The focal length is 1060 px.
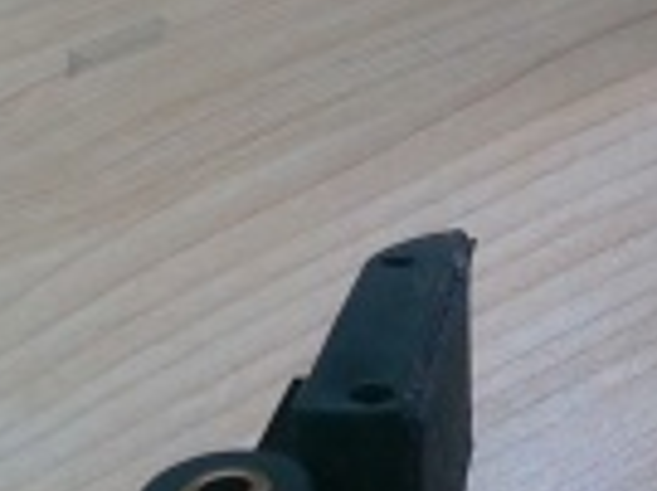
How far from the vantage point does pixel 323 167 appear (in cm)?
19.7

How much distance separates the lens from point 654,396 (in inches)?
5.84

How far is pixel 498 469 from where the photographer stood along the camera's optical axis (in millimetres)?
145

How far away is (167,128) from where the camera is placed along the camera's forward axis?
21.2cm

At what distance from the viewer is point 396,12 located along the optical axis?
0.231 meters

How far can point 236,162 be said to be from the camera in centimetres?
20.2

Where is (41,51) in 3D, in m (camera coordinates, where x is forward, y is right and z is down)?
(0.237, -0.058, -0.041)

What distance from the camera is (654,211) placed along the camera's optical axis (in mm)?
176

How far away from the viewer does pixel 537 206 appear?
7.12 inches

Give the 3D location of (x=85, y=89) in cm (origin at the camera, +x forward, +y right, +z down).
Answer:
(22.6, -4.7, -3.1)

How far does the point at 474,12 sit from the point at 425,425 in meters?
0.165

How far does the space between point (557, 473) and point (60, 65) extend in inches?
5.57

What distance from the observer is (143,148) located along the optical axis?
20.9 cm

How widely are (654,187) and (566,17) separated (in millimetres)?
57

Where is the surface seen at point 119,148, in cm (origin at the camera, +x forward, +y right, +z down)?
(21.0, -3.8, -1.8)
